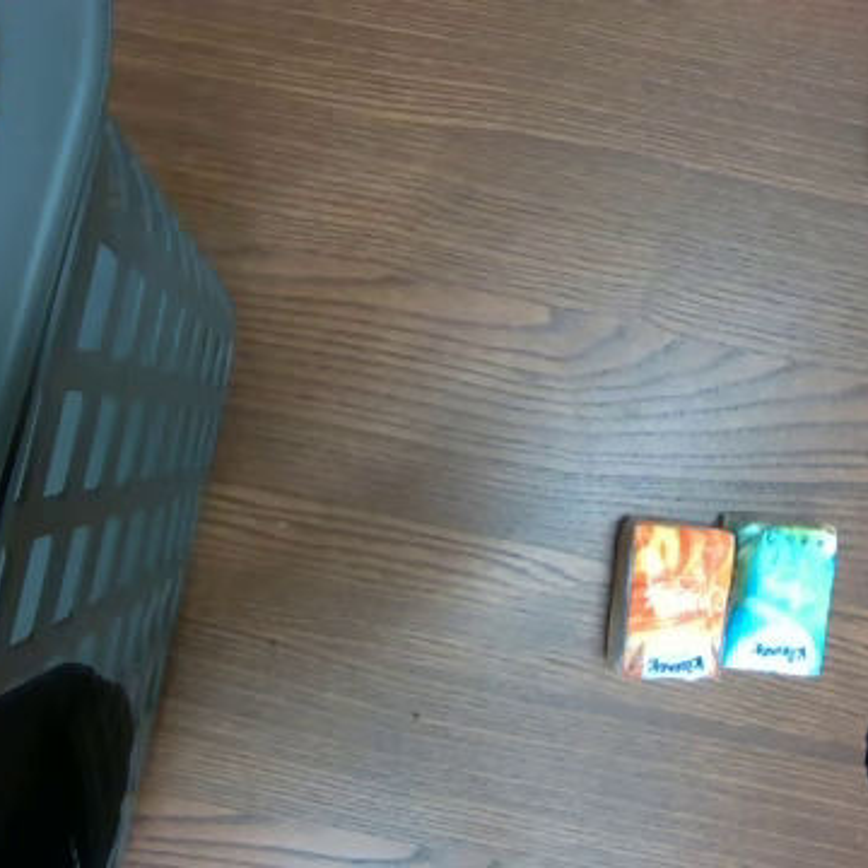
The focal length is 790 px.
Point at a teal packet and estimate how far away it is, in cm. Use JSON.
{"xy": [784, 567], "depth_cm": 37.7}
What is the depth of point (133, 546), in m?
0.265
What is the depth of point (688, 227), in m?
0.412
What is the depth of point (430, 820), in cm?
40.1
